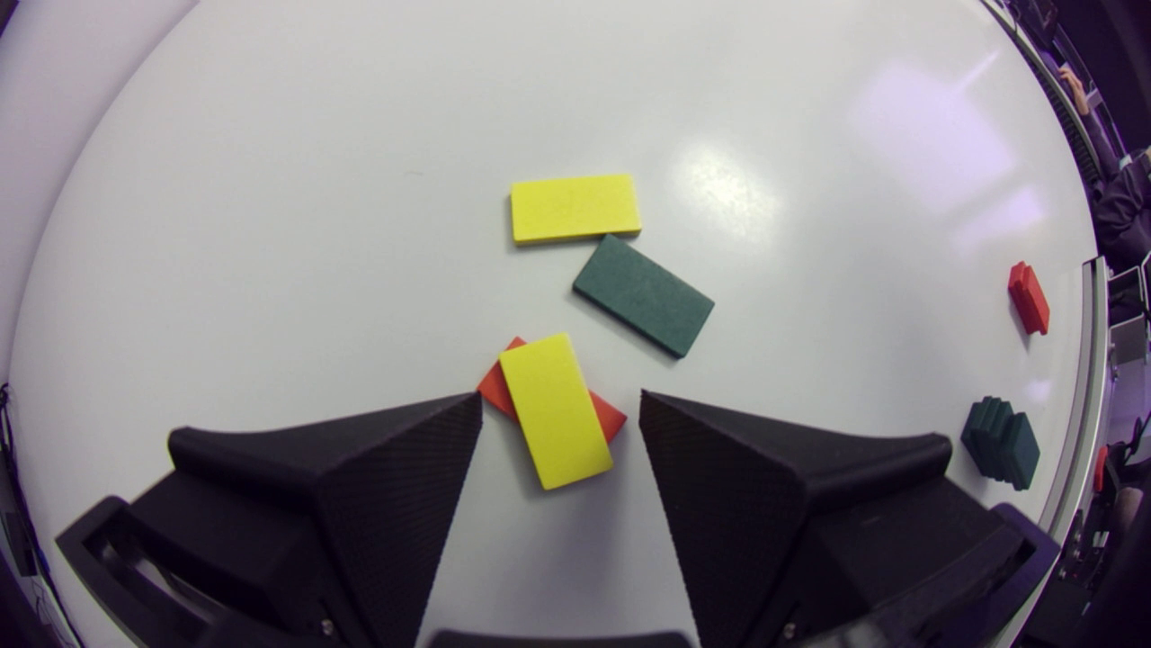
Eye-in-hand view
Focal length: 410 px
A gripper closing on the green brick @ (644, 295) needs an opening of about 2.2 cm.
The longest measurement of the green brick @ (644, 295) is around 4.2 cm.
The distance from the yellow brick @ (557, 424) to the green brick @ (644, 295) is 4.7 cm.
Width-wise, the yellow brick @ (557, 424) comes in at 2.1 cm.
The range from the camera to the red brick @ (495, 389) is 11.9 cm.
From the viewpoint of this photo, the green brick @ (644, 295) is 12.5 cm away.
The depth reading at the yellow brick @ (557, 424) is 11.1 cm.
